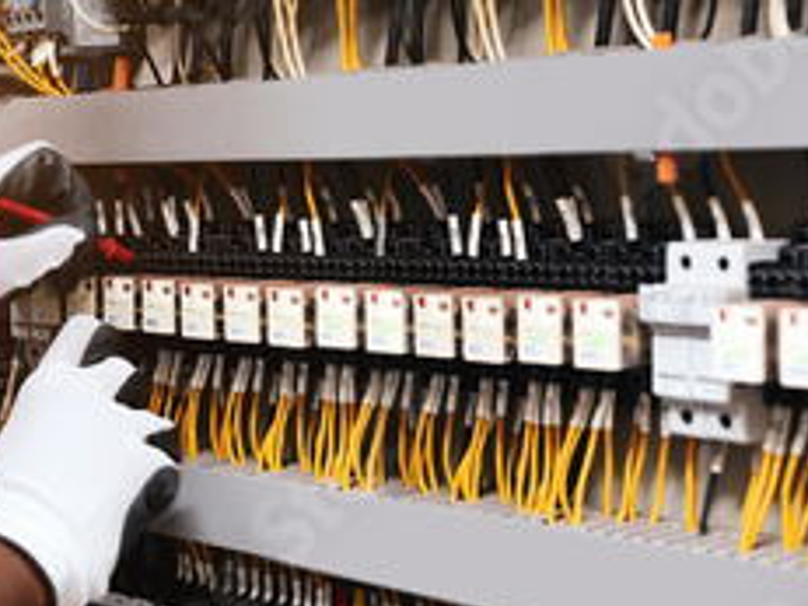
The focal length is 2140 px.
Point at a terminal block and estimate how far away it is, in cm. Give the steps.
Position in the image: (690, 338)
Edge pixels: (701, 243), (708, 439)
Apparent span = sqrt((708 - 701)**2 + (439 - 243)**2) = 196 px
Physical span ~ 10.9 cm
Depth = focal length * physical span / apparent span = 2140 * 10.9 / 196 = 119.0 cm
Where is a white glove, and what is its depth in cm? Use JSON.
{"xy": [75, 467], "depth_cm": 123.3}
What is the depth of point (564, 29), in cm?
132.7
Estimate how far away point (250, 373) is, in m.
1.434
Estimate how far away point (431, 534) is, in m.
1.263
